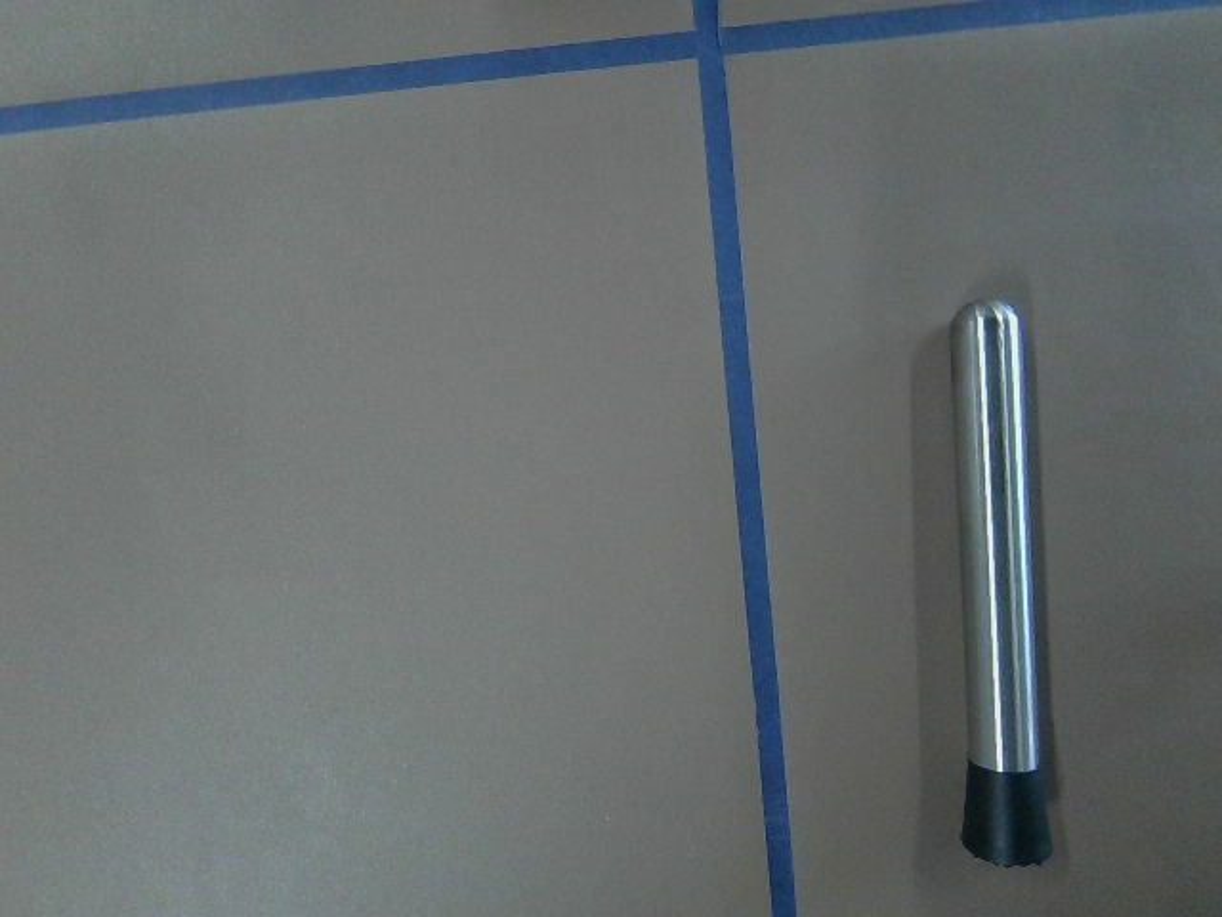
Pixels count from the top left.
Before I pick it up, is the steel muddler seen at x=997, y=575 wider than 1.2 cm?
Yes
